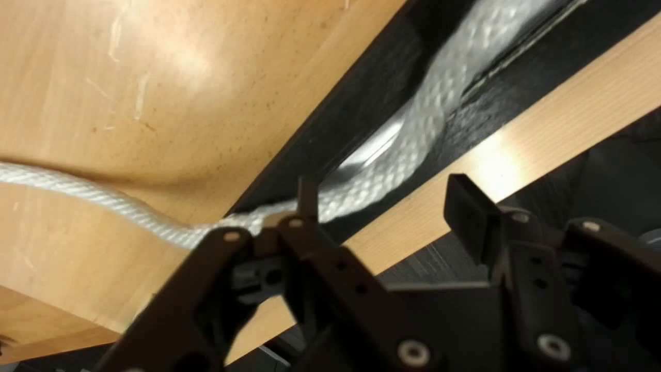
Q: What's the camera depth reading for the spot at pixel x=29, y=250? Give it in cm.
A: 40.5 centimetres.
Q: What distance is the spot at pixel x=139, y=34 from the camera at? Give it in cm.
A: 22.5 centimetres.
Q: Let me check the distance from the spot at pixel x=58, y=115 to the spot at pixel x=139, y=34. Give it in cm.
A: 10.6 centimetres.
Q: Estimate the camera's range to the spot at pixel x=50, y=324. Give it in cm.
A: 89.5 centimetres.
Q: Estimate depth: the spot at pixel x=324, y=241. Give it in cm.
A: 11.1 centimetres.
